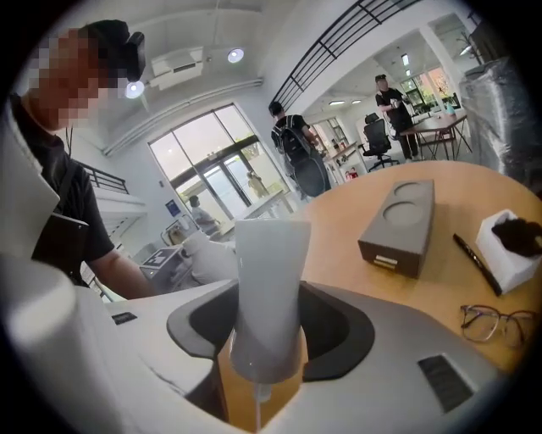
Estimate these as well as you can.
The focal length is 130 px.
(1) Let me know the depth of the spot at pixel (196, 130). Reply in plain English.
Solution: Maybe 463 cm.
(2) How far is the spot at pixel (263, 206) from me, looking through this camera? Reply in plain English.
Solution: 210 cm or so.
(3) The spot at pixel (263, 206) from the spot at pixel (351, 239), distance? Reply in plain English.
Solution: approx 175 cm
